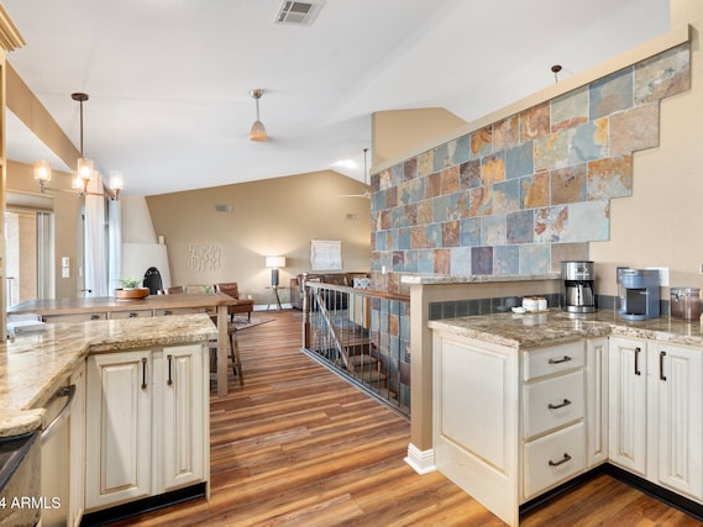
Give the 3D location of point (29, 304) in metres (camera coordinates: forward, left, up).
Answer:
(3.41, 2.74, -0.35)

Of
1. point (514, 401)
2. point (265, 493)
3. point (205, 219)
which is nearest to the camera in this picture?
point (514, 401)

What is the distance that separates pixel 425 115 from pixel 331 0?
3379mm

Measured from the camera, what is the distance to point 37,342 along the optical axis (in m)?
1.80

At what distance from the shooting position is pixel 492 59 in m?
4.20

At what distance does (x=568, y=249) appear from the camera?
275 centimetres

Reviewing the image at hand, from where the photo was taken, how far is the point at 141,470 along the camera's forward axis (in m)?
1.82

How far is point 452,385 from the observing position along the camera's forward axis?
212 centimetres

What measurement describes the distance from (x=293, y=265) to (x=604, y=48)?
8.15 metres

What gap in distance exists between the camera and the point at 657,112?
7.34 feet

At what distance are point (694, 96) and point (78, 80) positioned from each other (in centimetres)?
427

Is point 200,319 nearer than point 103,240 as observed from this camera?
Yes

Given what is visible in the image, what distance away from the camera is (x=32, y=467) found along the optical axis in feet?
3.22

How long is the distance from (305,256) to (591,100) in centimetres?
869

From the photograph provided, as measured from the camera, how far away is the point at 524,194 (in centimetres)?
311

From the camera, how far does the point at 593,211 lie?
258 cm

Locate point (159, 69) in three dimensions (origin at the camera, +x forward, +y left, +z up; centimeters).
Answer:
(313, 152, 154)

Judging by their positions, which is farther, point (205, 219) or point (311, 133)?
point (205, 219)

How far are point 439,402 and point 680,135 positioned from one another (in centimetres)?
209

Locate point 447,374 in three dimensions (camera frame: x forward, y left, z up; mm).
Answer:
(2151, -545, -626)

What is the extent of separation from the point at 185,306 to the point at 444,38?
11.2ft

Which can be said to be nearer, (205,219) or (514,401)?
(514,401)

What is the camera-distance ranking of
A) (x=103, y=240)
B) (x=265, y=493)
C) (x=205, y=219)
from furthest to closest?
(x=205, y=219) → (x=103, y=240) → (x=265, y=493)
